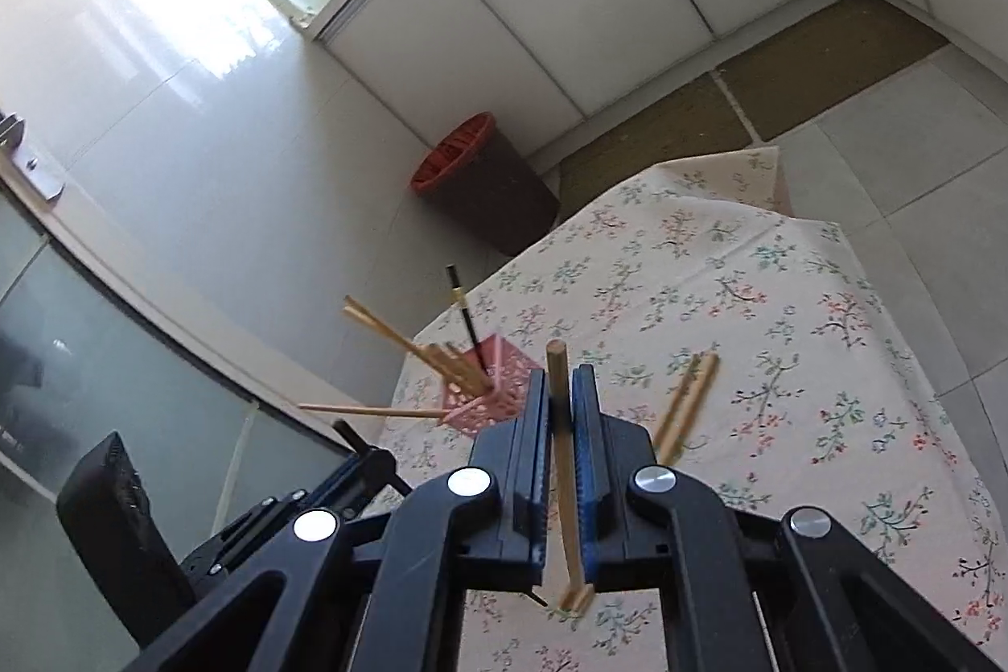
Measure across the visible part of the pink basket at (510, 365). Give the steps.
Actual size ≈ 8.9 cm
Edge pixels: (458, 429), (518, 348)
Size in pixels = √((518 − 458)² + (429 − 348)²) = 101 px
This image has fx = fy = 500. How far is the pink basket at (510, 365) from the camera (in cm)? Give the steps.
Distance = focal length × actual size ÷ size in pixels = 500 × 8.9 ÷ 101 = 44.1 cm
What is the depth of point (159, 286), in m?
0.471
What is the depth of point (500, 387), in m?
0.392
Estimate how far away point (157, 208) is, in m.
0.599
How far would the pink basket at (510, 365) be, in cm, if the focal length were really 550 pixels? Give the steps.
Distance = focal length × actual size ÷ size in pixels = 550 × 8.9 ÷ 101 = 48.5 cm
